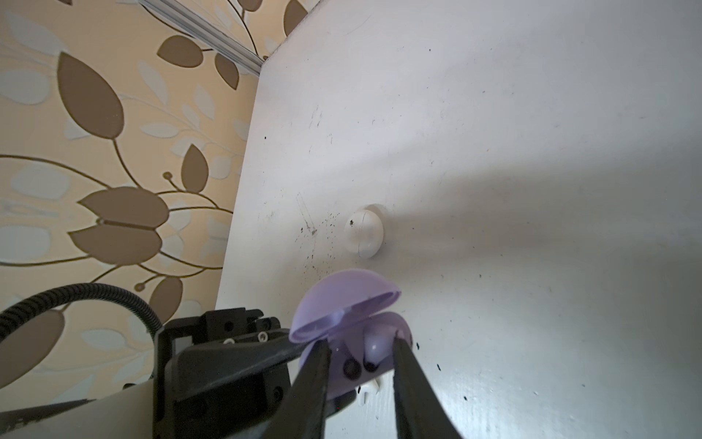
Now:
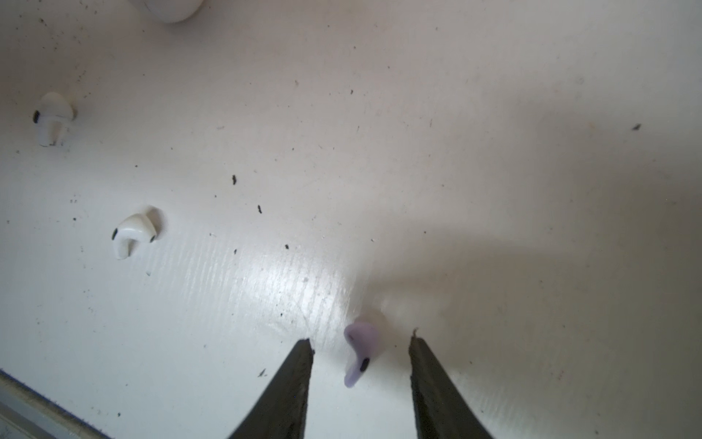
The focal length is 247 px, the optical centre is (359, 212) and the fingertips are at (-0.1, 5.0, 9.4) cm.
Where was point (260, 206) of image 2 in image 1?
[439, 365]
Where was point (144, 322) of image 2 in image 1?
out of view
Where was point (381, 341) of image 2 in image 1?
out of view
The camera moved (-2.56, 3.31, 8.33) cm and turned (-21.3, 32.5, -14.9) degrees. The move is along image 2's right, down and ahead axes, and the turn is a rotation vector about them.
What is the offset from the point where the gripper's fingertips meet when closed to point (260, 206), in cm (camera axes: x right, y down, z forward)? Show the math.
In image 1: (439, 365)
Lens distortion: small, but non-square pixels can throw off triangulation
Depth by eye ≈ 13.1 cm
Right of the camera = (x − centre x) × depth / focal length = (260 − 359) × 13.1 / 247 = -5.3 cm
Down from the camera = (y − centre y) × depth / focal length = (206 − 212) × 13.1 / 247 = -0.3 cm
Offset = (right, down, depth) − fingertips = (-5.3, -0.3, 13.1) − (-0.1, 5.0, 9.4) = (-5.2, -5.3, 3.7) cm
Between the fingers? no
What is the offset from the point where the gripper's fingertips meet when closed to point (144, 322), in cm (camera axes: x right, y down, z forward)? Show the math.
In image 1: out of view, so can't triangulate
Depth by eye ≈ 14.4 cm
Right of the camera ≈ -12.6 cm
Down from the camera ≈ 6.0 cm
Offset = (right, down, depth) − fingertips = (-12.6, 6.0, 14.4) − (-0.1, 5.0, 9.4) = (-12.5, 1.0, 5.0) cm
Between the fingers? no
